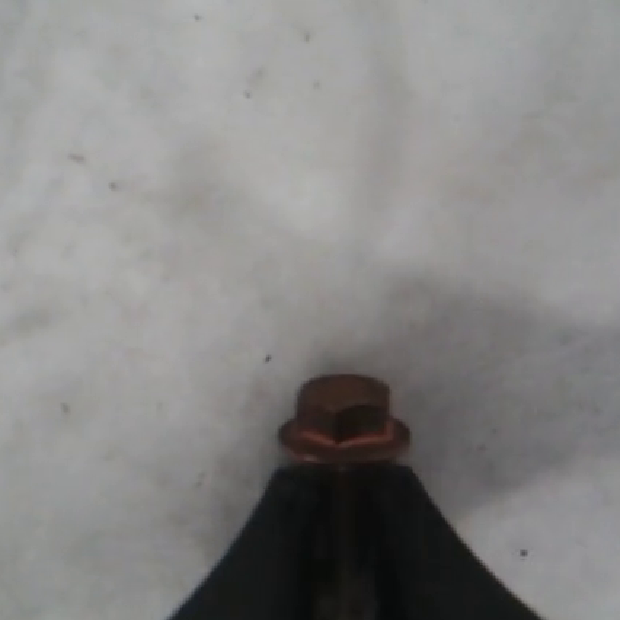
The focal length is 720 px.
grip width for the copper-coloured hex-head bolt seen at 342,425 (cm):
1.6
